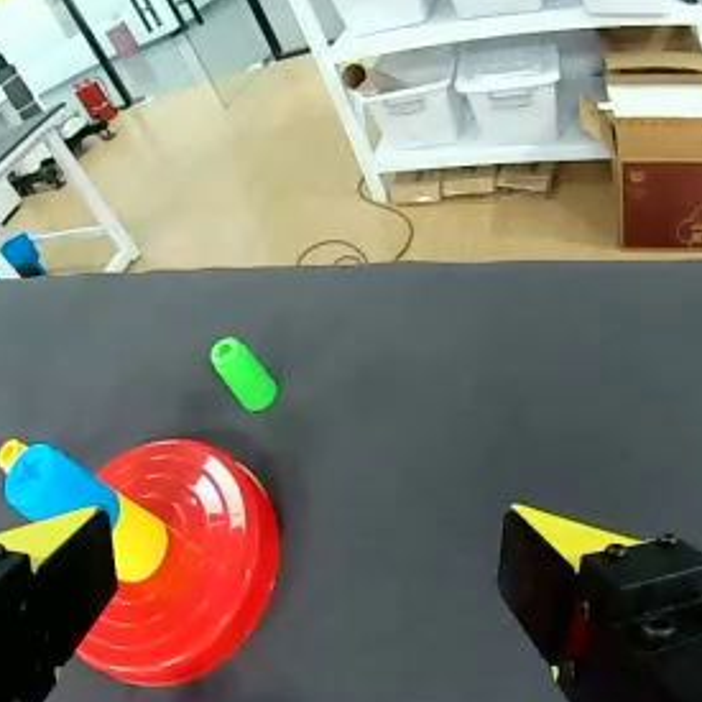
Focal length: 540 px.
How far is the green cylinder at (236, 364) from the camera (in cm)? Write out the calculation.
Real span ≈ 5.9 cm
Opposite edges: (218, 340), (269, 407)
Span in the image = √((269 - 218)² + (407 - 340)²) = 84 px
Distance = focal length × real span / span in the image = 540 × 5.9 / 84 = 37.9 cm
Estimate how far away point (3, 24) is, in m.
4.01
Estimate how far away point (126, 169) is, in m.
3.14
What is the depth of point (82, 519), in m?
0.10
